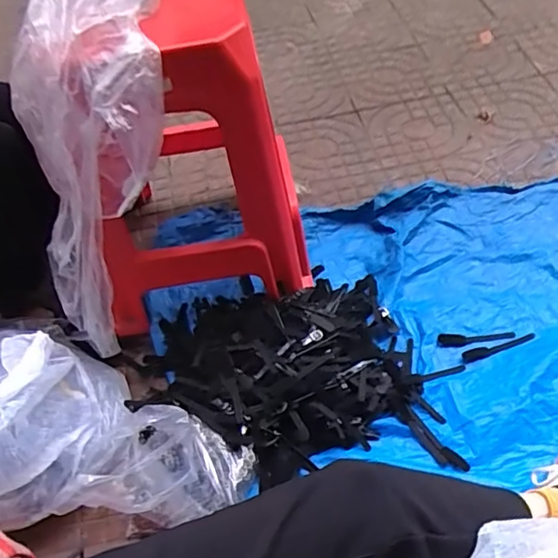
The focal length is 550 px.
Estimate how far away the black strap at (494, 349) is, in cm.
99.6
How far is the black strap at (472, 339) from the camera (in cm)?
101.6
